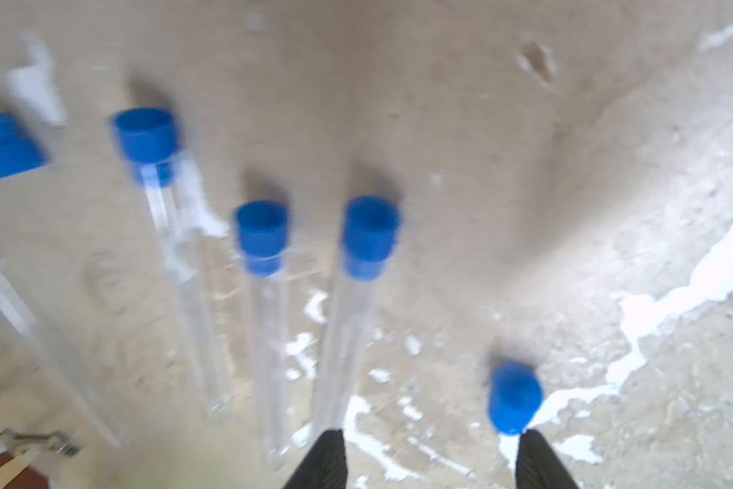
Can I get the width of the loose stoppers in m? Reply in plain English.

Somewhere near 0.017 m.

Which of these two is further from the camera: the capped tubes, the loose stoppers? Reply in plain English.

It would be the capped tubes.

